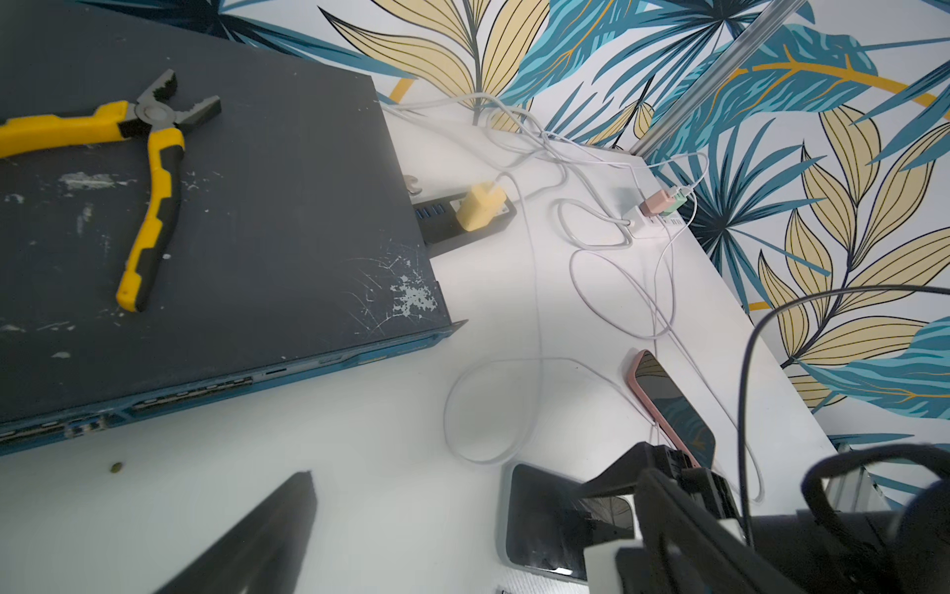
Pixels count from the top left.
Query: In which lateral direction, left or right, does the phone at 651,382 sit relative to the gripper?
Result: right
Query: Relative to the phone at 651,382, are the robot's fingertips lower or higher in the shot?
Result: lower
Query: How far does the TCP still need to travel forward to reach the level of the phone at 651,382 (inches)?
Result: 11.2
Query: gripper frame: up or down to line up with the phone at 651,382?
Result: down
